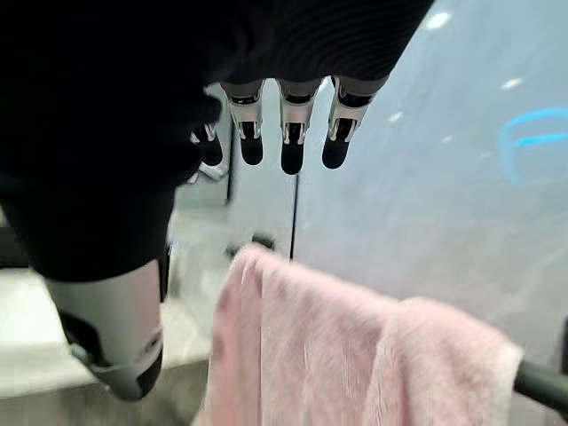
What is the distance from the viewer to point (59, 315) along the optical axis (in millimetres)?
68

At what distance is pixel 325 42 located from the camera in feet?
0.248

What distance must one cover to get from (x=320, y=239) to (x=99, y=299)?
374 mm

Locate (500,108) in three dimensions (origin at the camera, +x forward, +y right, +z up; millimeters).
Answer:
(251, 206, 106)

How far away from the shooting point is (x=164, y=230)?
0.069 metres

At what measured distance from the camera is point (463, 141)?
273 millimetres

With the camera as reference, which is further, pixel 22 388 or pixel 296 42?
pixel 22 388

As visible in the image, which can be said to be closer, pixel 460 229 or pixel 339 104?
pixel 339 104

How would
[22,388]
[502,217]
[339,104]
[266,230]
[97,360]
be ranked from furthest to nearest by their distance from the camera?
[266,230] > [22,388] > [502,217] > [339,104] > [97,360]

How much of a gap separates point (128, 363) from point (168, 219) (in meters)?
0.041

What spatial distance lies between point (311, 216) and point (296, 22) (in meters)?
0.385

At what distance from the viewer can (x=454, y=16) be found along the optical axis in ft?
0.975

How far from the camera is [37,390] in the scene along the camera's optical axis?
374mm

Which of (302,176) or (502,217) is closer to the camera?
(502,217)

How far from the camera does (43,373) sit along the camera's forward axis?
390 millimetres

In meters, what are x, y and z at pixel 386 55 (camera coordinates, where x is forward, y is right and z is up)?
(0.087, 0.036, 0.053)

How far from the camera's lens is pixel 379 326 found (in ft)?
0.751

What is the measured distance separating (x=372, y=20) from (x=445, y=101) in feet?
0.940

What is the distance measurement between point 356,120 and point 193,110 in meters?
0.122

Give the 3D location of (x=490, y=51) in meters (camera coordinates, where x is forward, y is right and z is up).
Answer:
(0.264, 0.209, 0.167)

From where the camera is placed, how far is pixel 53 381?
1.279ft

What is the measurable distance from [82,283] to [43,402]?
46.5 cm

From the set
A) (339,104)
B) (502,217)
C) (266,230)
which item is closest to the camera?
(339,104)
